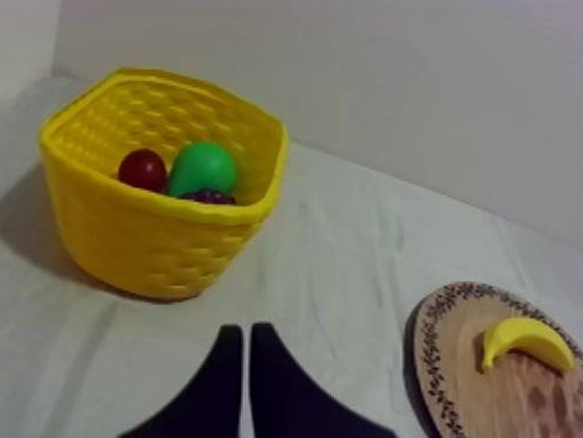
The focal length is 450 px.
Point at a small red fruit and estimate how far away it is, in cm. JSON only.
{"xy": [144, 168], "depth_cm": 41.3}
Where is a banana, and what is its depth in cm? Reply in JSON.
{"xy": [526, 341], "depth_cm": 39.0}
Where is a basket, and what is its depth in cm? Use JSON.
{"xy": [149, 233], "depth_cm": 28.8}
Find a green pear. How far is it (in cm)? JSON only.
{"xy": [201, 168], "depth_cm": 42.0}
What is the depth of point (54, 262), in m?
0.354
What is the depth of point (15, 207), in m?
0.395
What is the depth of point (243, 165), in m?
0.444
